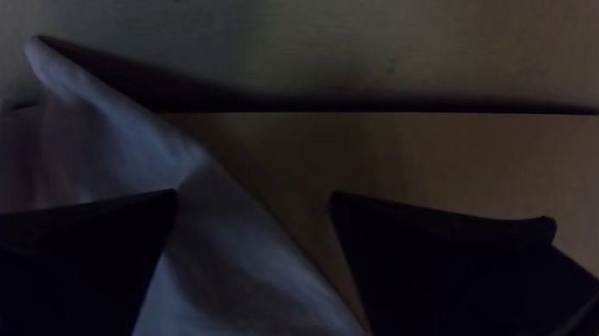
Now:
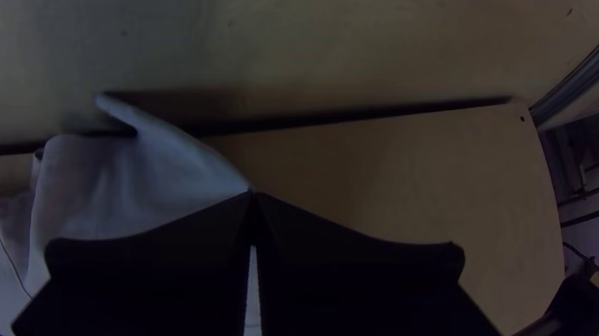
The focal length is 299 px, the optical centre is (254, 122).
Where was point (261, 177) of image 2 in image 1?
[418, 177]
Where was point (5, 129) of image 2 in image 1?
[11, 76]
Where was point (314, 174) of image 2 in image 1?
[476, 176]
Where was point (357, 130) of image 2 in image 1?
[509, 123]
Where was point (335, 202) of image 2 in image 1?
[497, 215]
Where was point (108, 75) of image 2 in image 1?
out of view
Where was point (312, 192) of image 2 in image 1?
[475, 202]
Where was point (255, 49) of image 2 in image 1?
out of view
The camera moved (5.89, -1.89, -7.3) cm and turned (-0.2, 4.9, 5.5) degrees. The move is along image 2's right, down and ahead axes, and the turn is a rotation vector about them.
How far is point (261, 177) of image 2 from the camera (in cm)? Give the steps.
Same point in image 1: (418, 177)
Lens distortion: too large to triangulate
Depth ≈ 19.3 cm
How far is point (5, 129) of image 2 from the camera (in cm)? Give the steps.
Same point in image 1: (11, 76)
Lens distortion: too large to triangulate
Depth ≈ 19.0 cm
